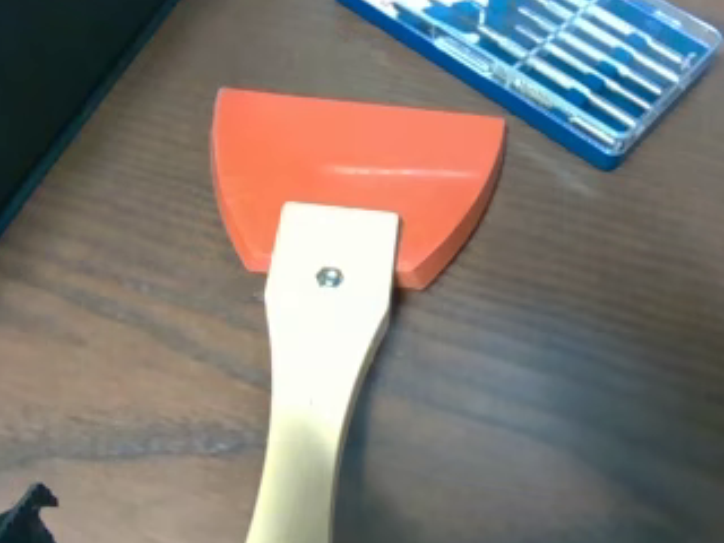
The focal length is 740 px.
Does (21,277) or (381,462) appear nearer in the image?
(381,462)

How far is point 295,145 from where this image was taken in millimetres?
237

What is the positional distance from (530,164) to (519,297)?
0.053 metres

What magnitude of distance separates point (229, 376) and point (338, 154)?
7.8 cm

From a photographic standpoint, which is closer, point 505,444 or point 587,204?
point 505,444

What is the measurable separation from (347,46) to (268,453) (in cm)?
15.9

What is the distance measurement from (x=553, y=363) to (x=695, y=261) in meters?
0.061

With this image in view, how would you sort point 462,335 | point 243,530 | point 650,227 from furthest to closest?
1. point 650,227
2. point 462,335
3. point 243,530

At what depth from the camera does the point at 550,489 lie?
0.612 feet

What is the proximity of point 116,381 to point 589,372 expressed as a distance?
13.2cm

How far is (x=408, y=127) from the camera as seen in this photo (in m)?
0.241

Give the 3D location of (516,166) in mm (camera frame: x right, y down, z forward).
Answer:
(52, -35, 244)

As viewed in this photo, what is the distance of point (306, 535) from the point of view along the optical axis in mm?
166

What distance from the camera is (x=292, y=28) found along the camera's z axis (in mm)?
279

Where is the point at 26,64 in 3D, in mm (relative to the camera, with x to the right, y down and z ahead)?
(-100, -62, 227)

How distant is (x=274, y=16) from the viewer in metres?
0.282

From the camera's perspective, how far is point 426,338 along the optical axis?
210mm

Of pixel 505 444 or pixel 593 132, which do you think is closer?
pixel 505 444

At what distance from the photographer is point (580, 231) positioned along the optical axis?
0.230 meters

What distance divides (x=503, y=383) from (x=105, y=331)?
11.3 cm

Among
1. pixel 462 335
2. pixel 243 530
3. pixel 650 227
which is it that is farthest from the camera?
pixel 650 227

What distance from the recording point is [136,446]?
0.193m

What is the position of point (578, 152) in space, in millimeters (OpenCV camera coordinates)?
(73, -40, 246)
